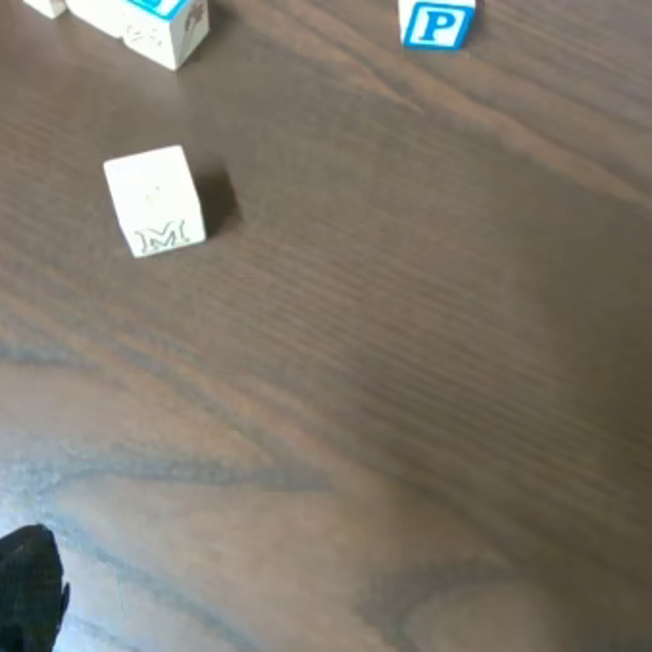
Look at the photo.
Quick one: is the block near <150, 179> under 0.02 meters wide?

Nope

